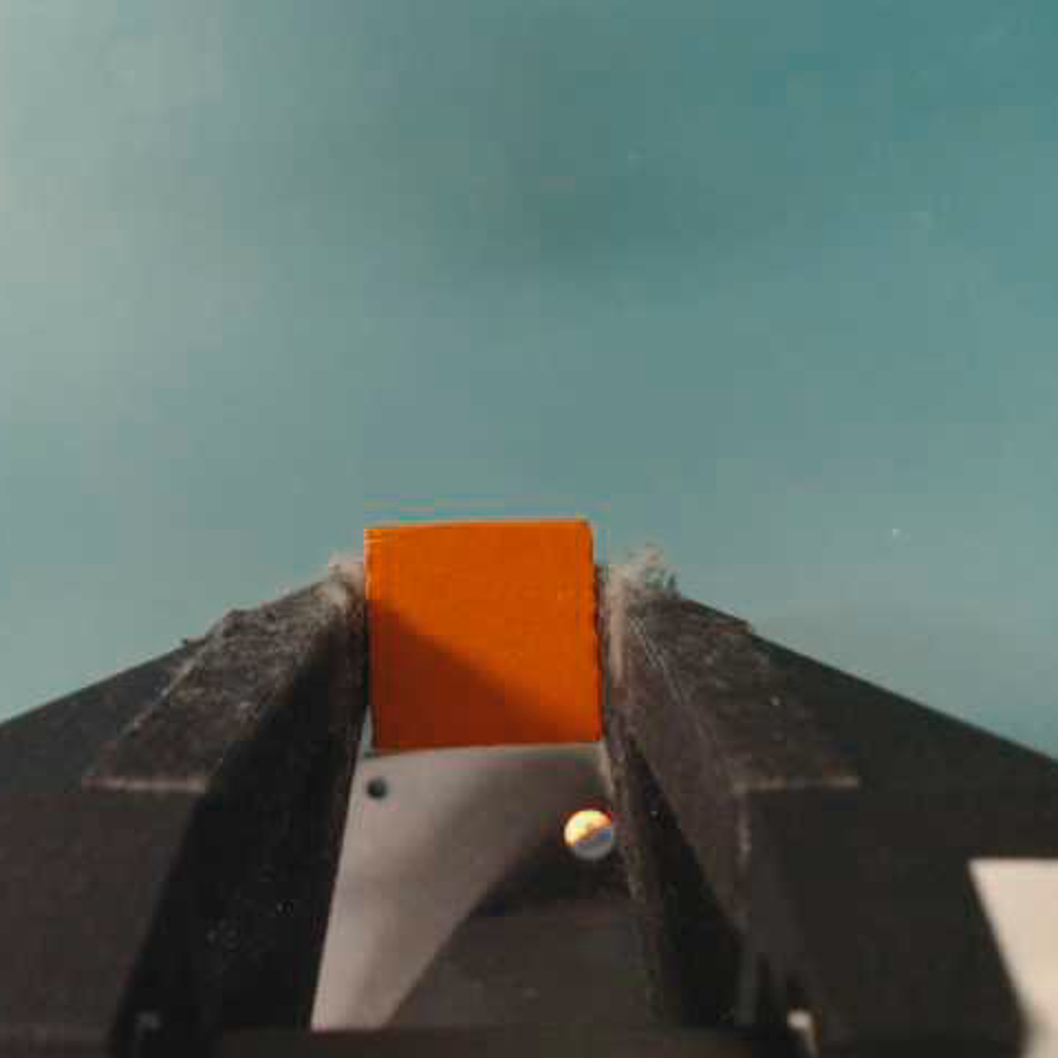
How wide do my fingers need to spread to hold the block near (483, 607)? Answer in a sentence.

The estimated width of the block near (483, 607) is 2.5 cm.

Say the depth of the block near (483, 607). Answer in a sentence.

The range from the camera to the block near (483, 607) is 15.6 cm.

